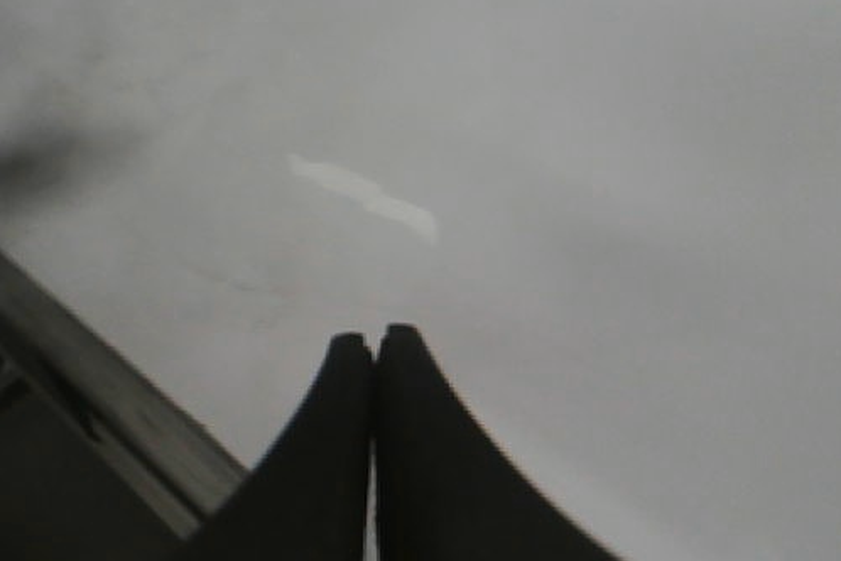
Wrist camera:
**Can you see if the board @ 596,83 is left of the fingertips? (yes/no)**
no

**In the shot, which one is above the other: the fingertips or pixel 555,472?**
the fingertips

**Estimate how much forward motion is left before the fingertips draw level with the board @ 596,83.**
about 11.4 cm

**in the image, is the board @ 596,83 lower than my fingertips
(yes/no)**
no

